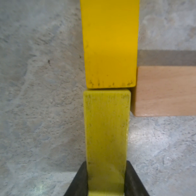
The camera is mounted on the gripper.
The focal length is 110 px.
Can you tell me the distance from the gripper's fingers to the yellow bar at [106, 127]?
~4.6 cm

